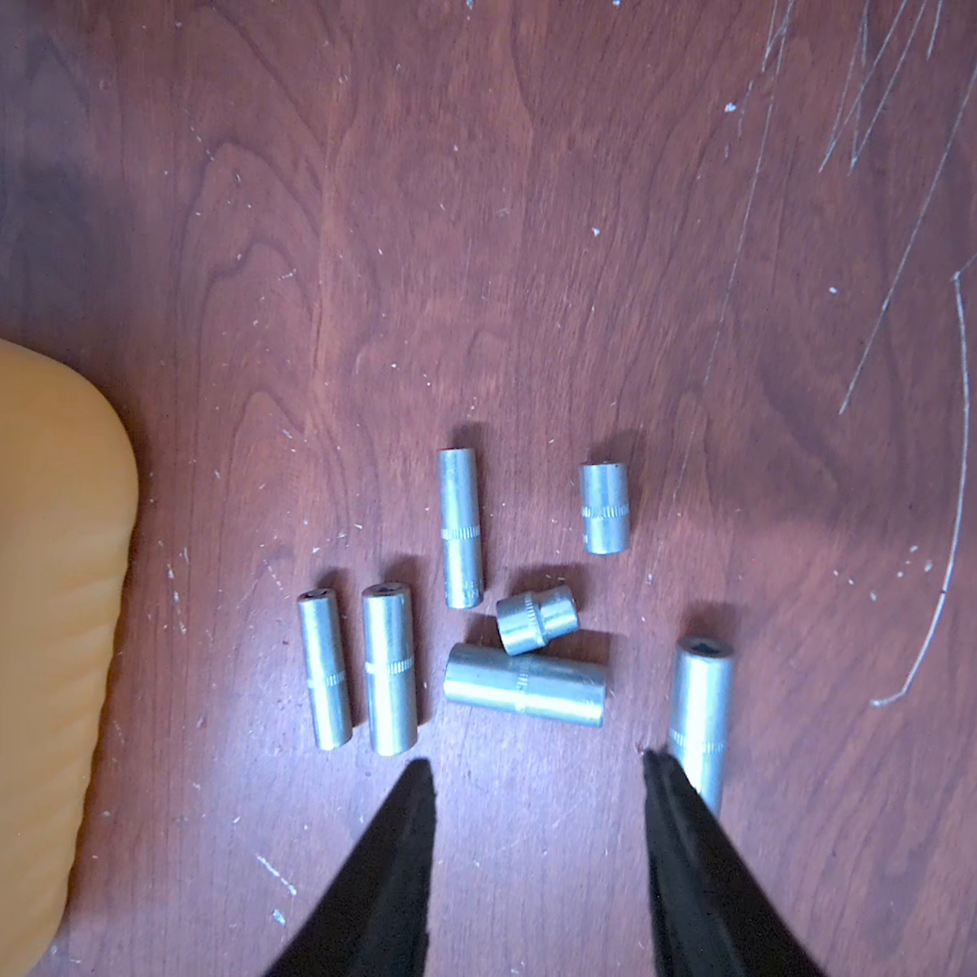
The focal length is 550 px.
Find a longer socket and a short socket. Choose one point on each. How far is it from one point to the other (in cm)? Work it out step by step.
Longer socket: pixel (456, 462), depth ≈ 16.1 cm
Short socket: pixel (537, 619), depth ≈ 15.7 cm
Difference across the image ≈ 4.8 cm
Depth difference = 16.1 - 15.7 = 0.4 cm
Straight-line distance = √(difference across the image² + depth difference²) = √(4.8² + 0.4²) = 4.8 cm
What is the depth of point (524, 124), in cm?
15.9
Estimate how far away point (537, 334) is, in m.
0.16
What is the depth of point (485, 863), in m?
0.18
